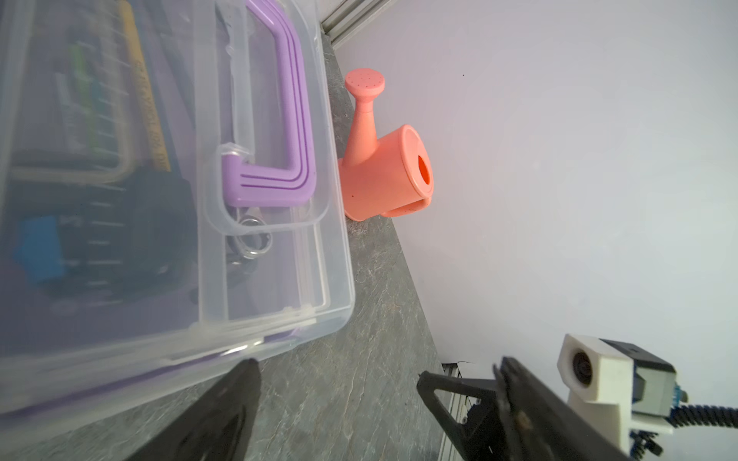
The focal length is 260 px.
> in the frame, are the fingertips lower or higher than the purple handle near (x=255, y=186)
In the frame, the fingertips appear lower than the purple handle near (x=255, y=186).
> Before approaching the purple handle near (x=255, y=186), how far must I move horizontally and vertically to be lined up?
5.8 cm left and 4.7 cm up should do it.
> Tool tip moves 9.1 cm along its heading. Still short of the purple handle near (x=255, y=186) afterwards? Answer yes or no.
no
